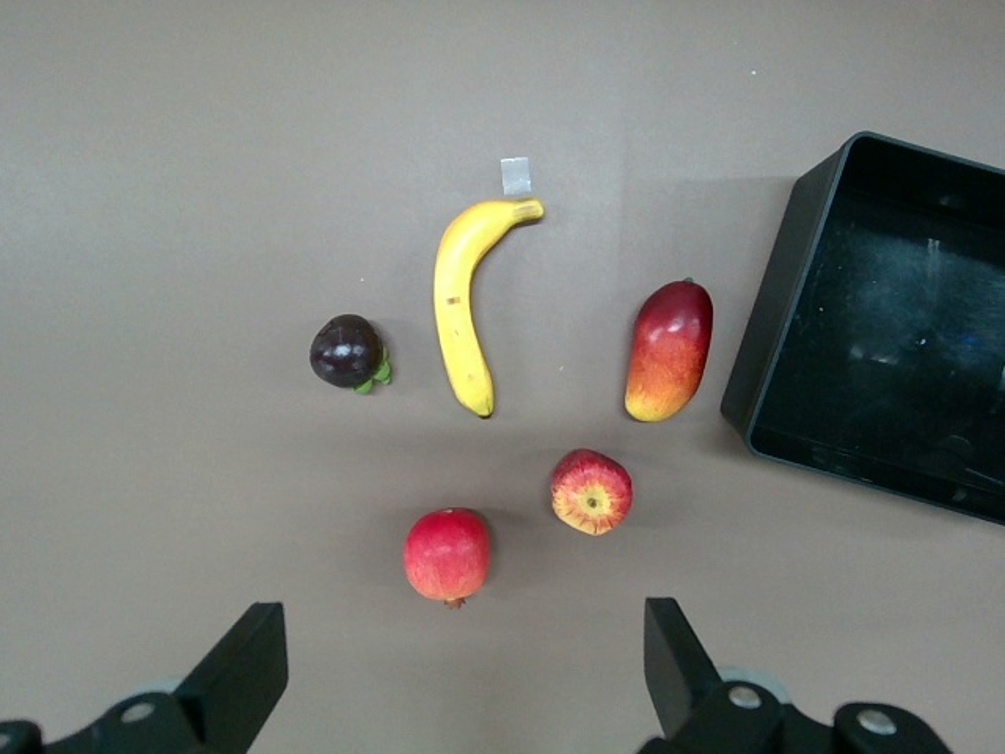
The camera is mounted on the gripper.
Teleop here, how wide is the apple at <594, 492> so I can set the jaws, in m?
0.070 meters

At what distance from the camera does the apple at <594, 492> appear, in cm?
49.7 centimeters

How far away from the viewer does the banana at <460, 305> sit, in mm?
502 millimeters

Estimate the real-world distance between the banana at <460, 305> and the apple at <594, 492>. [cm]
18.8 centimeters

